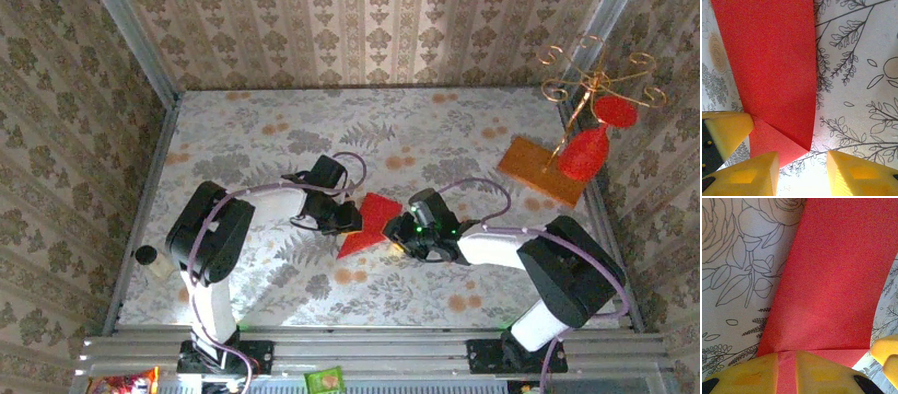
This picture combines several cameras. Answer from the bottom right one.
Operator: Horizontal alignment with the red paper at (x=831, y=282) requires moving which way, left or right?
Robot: right
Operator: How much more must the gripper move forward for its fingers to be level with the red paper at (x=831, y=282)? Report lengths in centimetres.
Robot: 2.0 centimeters
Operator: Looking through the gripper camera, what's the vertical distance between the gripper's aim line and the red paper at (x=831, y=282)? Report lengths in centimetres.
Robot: up 3.9 centimeters
